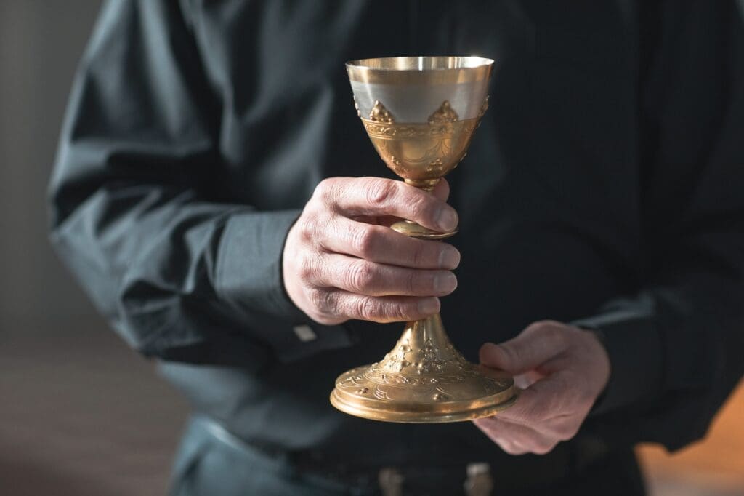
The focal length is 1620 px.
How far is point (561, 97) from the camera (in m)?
1.144
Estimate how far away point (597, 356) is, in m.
1.036
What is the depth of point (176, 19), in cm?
116.4
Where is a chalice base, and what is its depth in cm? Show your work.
Location: (423, 382)
Edge pixels: (336, 383), (514, 380)
Size in pixels = √((514 - 336)² + (383 - 380)²) = 178 px
True size ≈ 10.0 cm
Depth = focal length × true size / size in pixels = 1620 × 10.0 / 178 = 91.0 cm
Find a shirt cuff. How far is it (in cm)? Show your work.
Location: (267, 286)
Edge pixels: (231, 216), (306, 356)
Size in pixels = √((306 - 231)² + (356 - 216)²) = 159 px
True size ≈ 10.2 cm
Depth = focal length × true size / size in pixels = 1620 × 10.2 / 159 = 103.9 cm
